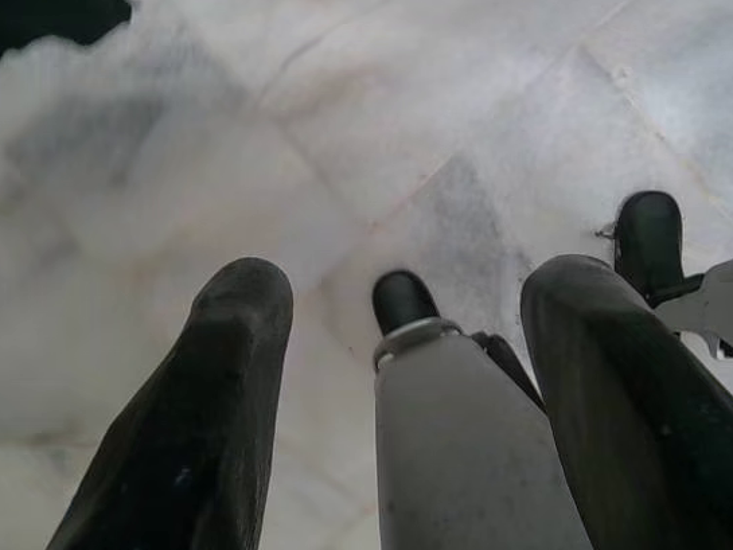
Query: Is the point at (700, 102) more remote from the camera than the point at (61, 461)?
Result: No
Query: Quick check: how far is the point at (61, 461) from the point at (623, 112)?
Result: Approx. 79.9 centimetres
Query: Estimate how far from the lens the point at (70, 86) is.
Result: Approx. 61.3 centimetres
Query: distance from camera to the point at (320, 218)?
Result: Approx. 61.8 centimetres
Query: The point at (110, 266): more than 89 centimetres from the lens or not?
Result: No
